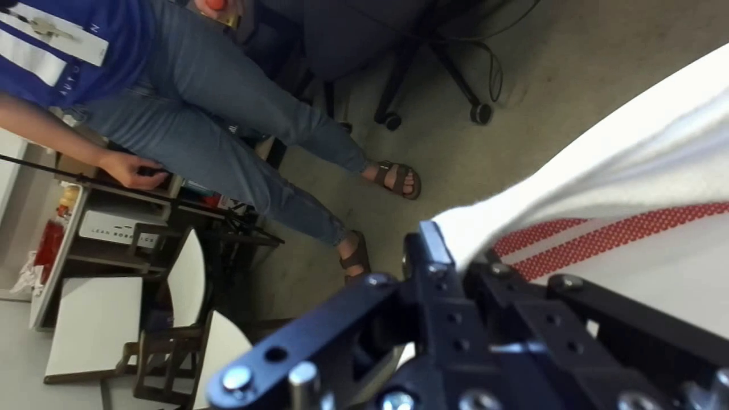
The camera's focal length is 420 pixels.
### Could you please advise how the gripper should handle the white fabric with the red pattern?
Please pinch it gently by an edge and lift it slowly so that it doesn't snag or tear.

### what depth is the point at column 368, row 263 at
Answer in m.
1.73

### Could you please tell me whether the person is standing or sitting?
The person is standing.

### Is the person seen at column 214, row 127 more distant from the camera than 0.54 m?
Yes.

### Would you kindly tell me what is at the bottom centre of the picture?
That is a black mechanical gripper with metal screws.

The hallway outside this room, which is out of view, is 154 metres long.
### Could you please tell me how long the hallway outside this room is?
The hallway is 154 metres long.

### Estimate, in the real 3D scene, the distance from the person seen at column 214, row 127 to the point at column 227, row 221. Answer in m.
0.65

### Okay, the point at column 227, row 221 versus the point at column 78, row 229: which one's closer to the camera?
point at column 78, row 229

